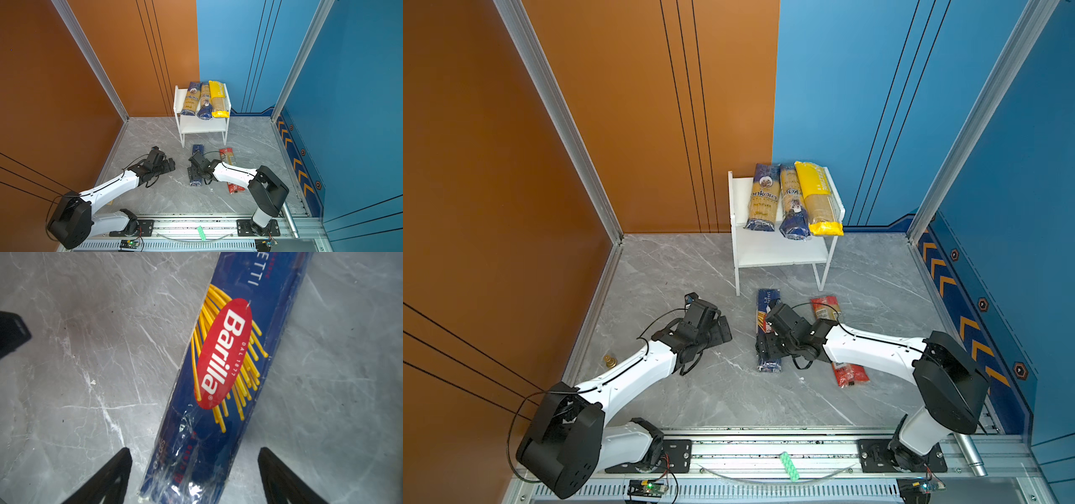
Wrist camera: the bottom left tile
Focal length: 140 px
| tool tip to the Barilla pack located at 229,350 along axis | 4cm |
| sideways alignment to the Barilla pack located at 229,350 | 3cm right |
